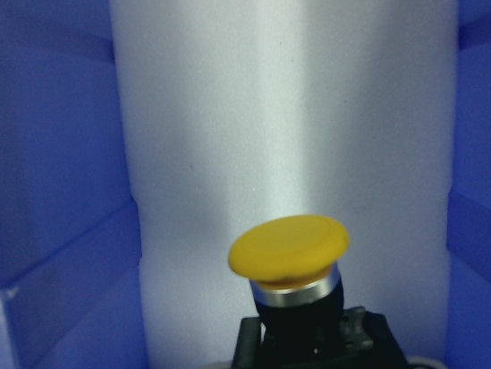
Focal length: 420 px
Compute the depth of the yellow button in camera coordinates. 13.6 cm.
The yellow button — how wide is it in reality? 4.1 cm.
